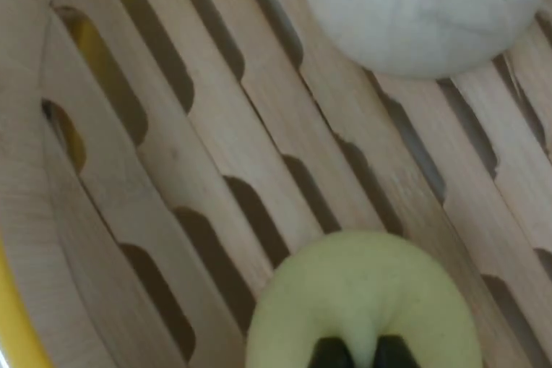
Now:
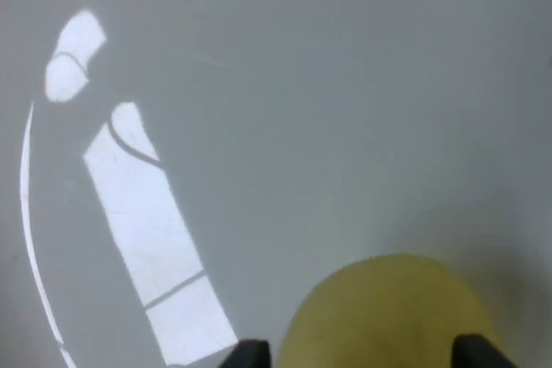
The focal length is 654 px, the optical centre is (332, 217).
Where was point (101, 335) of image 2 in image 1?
out of view
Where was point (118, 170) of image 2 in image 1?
out of view
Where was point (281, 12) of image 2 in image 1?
out of view
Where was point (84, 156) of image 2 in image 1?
out of view
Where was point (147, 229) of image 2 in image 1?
out of view
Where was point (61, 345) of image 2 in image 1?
out of view
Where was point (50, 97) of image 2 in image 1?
out of view
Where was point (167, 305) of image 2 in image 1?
out of view
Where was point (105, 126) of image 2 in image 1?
out of view
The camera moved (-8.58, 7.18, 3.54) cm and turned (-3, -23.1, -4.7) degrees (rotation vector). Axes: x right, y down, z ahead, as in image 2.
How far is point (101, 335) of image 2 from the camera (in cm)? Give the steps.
Match in image 1: out of view, so can't triangulate
Depth: about 21.5 cm
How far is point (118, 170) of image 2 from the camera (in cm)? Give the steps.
Match in image 1: out of view, so can't triangulate
Depth: about 21.3 cm
